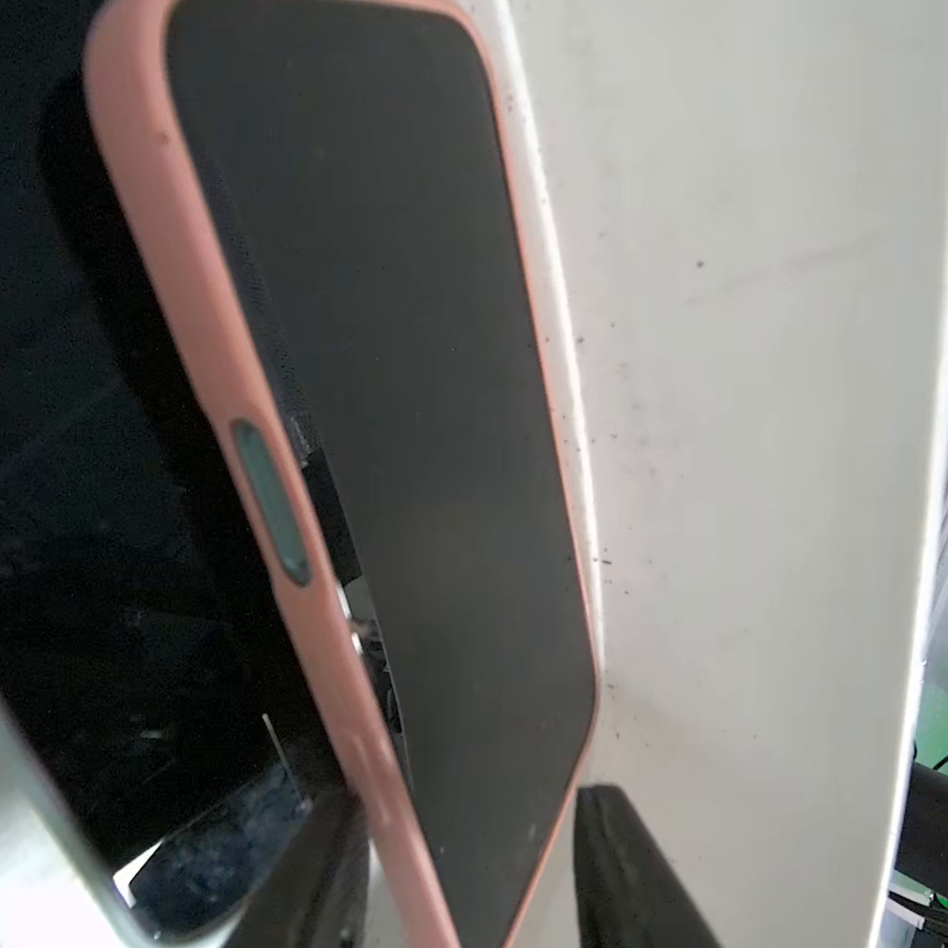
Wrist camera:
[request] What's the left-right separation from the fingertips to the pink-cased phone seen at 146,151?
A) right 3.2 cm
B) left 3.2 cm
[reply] B
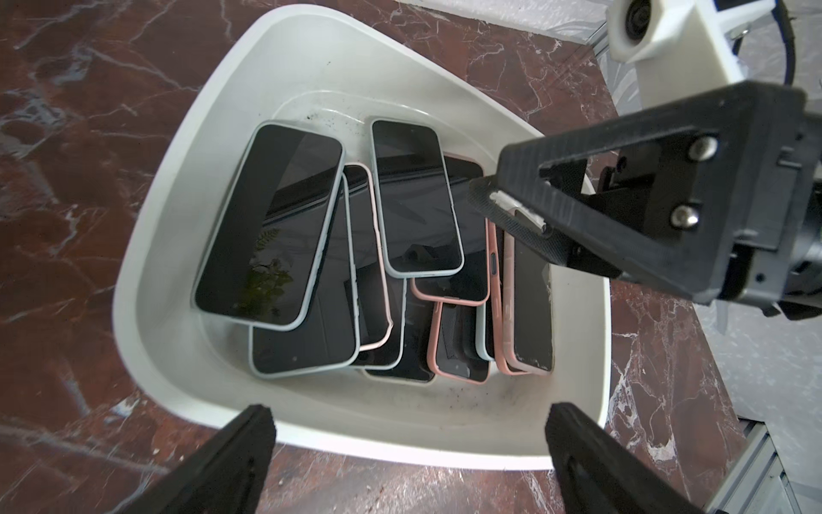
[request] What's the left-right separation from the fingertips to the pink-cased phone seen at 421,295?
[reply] Right 1.0 cm
